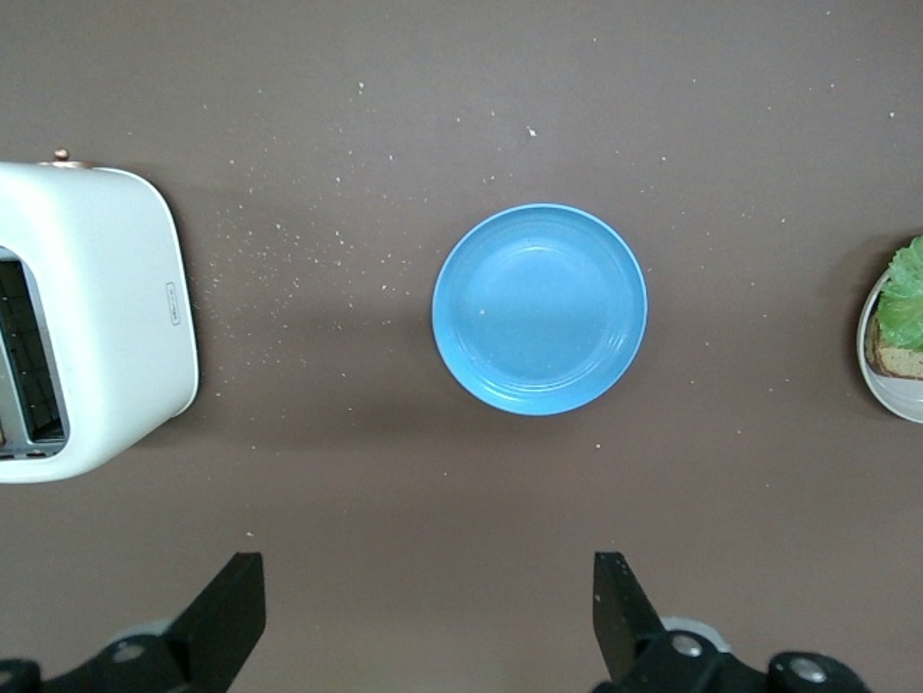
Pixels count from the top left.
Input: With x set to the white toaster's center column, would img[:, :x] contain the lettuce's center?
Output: no
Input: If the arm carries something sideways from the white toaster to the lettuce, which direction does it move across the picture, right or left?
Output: right
